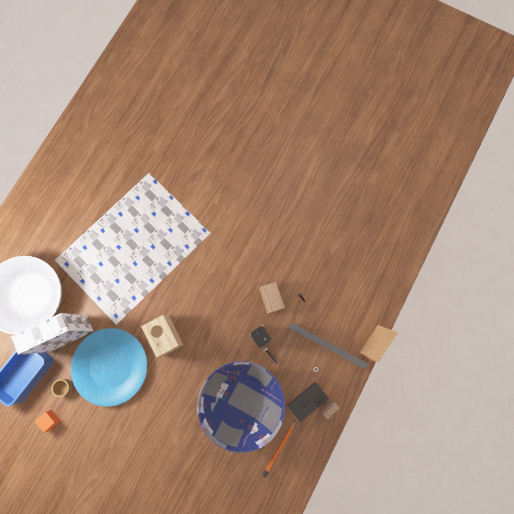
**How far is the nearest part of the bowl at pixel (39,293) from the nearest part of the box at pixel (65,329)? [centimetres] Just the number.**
0.8

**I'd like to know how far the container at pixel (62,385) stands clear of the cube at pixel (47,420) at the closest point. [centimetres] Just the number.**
3.7

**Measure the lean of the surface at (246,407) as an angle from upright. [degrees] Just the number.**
90

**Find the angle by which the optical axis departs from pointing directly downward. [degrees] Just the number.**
10

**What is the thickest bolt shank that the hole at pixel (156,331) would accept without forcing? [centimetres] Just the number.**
2.6

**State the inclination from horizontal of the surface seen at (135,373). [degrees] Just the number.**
20

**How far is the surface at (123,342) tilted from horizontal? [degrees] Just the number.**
20

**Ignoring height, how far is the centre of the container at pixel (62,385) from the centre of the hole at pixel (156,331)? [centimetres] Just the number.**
24.2

